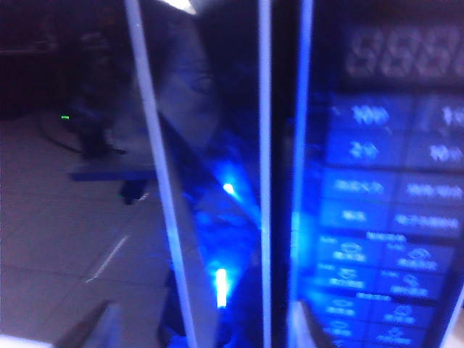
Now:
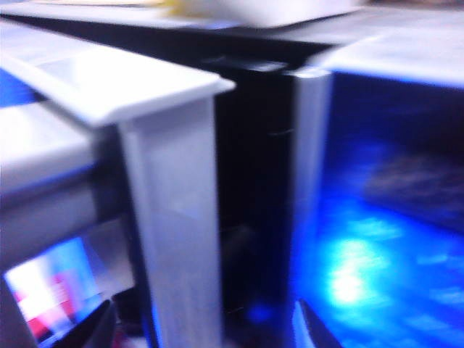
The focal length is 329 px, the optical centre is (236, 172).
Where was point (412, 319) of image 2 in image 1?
[408, 187]
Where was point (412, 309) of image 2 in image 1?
[406, 177]
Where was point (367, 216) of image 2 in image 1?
[358, 100]
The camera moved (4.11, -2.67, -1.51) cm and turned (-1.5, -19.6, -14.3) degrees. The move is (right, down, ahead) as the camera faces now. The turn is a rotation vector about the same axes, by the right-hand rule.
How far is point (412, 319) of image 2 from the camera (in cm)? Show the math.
Same point in image 1: (408, 187)
Lens distortion: small
Corrected for the turn = (408, 187) rotated by (1.5, 19.6, 14.3) degrees = (577, 253)
Disparity in x = 577 - 412 = 165 px
Pixels from centre = 577 - 236 = 341 px
Depth = (focal length * move right - pixels from centre * move ahead) / disparity = (329 * 4.11 - 341 * (-1.51)) / 165 = (1352.19 - (-514.91)) / 165 = 1867.1 / 165 = 11.3 cm
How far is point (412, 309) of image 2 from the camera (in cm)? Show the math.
Same point in image 1: (406, 177)
Lens distortion: small
Corrected for the turn = (406, 177) rotated by (1.5, 19.6, 14.3) degrees = (578, 240)
Disparity in x = 578 - 412 = 166 px
Pixels from centre = 578 - 236 = 342 px
Depth = (focal length * move right - pixels from centre * move ahead) / disparity = (329 * 4.11 - 342 * (-1.51)) / 166 = (1352.19 - (-516.42)) / 166 = 1868.61 / 166 = 11.3 cm
